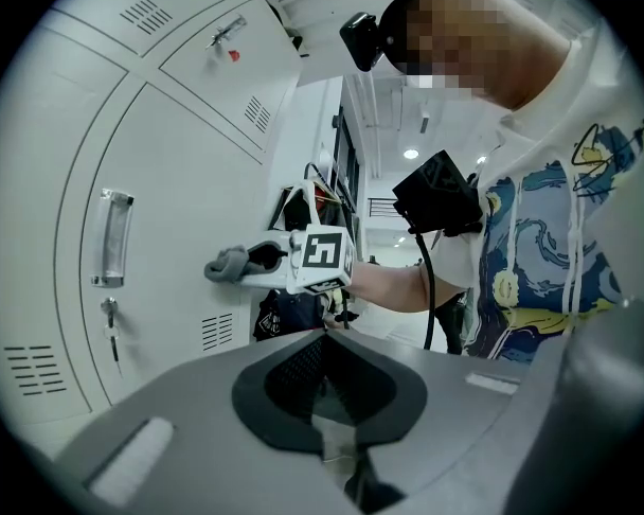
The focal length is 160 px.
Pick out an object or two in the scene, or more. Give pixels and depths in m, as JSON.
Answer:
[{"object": "cloth", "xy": [226, 264], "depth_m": 0.214}]

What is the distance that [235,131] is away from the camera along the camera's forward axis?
227 mm

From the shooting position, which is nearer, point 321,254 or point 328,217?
point 321,254

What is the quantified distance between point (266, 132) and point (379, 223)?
4887mm

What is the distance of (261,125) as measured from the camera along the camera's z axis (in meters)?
0.276

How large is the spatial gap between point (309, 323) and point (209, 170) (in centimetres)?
72.7

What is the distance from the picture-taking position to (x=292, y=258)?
243 millimetres

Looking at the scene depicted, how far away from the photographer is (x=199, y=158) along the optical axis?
0.609 ft

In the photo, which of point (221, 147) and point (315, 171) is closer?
point (221, 147)

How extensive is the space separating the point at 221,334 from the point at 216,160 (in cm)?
31.9

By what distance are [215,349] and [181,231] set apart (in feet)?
0.744

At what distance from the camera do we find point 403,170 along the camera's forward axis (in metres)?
4.708

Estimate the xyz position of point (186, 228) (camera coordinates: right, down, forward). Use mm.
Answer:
(-199, -42, 194)

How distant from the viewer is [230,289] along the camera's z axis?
28.7cm

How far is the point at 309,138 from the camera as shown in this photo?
4.540 ft

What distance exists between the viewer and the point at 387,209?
4674 millimetres

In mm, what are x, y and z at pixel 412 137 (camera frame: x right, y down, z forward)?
(2500, -3324, 3432)

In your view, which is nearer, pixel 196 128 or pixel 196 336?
pixel 196 128
